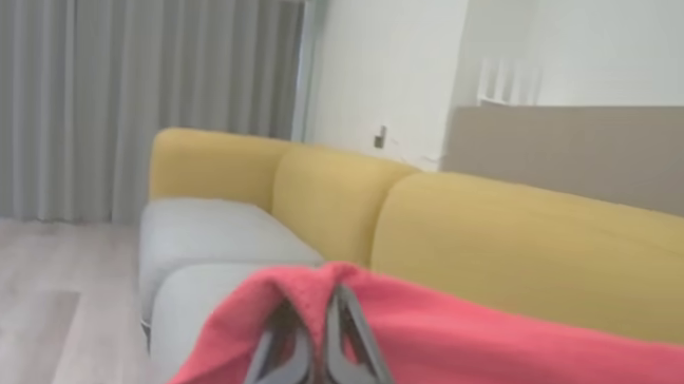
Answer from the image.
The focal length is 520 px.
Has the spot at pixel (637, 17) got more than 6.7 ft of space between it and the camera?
no
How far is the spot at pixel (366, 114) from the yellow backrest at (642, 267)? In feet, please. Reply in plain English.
About 6.0 ft.
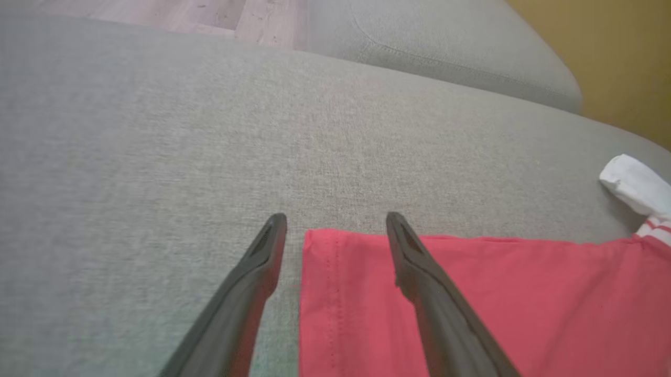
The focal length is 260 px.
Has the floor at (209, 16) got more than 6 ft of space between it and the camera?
no
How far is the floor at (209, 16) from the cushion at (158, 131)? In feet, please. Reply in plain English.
About 3.6 ft.
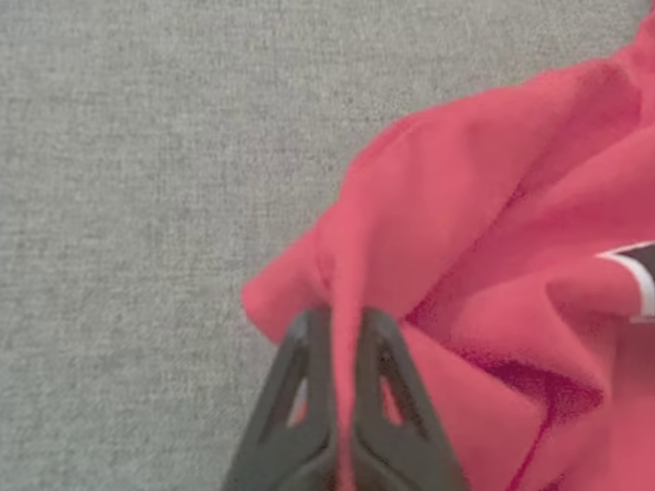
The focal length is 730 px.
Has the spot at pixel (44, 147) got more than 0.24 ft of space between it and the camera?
yes
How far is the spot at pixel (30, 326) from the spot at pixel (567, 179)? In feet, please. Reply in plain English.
About 0.4 ft.
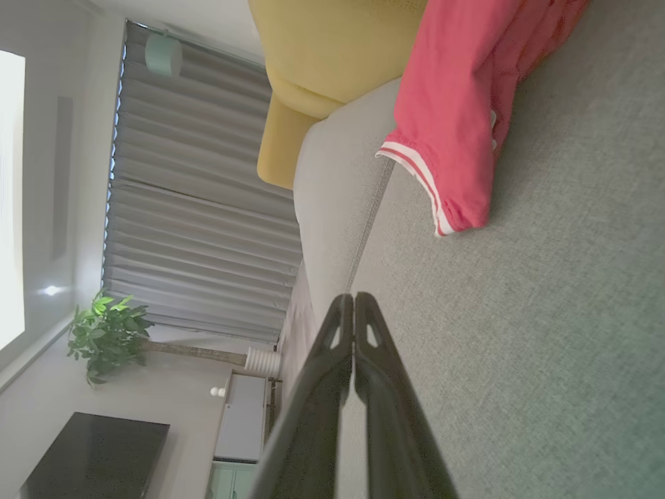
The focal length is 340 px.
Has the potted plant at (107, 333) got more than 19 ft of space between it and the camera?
no
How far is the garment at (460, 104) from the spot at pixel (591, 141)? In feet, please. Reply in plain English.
About 0.2 ft.
